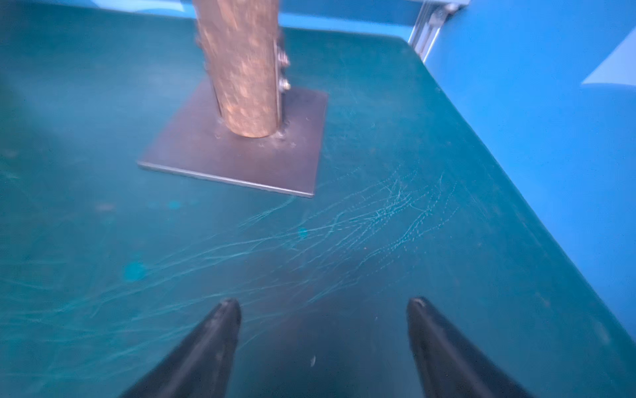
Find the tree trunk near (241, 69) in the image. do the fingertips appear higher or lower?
lower
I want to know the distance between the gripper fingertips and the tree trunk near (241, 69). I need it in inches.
approximately 6.6 inches
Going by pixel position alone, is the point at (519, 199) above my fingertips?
yes
